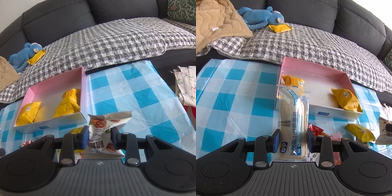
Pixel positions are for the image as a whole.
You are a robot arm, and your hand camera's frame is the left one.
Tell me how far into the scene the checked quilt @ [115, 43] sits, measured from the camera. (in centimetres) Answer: Roughly 39.7 centimetres from the viewpoint.
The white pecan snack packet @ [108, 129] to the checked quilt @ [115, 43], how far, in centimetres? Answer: Just about 37.0 centimetres.
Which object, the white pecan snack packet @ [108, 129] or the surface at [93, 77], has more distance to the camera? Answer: The surface at [93, 77], it's more distant.
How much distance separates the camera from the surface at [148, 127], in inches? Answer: Its depth is about 8.7 inches.
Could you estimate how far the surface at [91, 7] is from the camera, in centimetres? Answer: It's about 66.9 centimetres away.
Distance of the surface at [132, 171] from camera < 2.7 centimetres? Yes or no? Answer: no
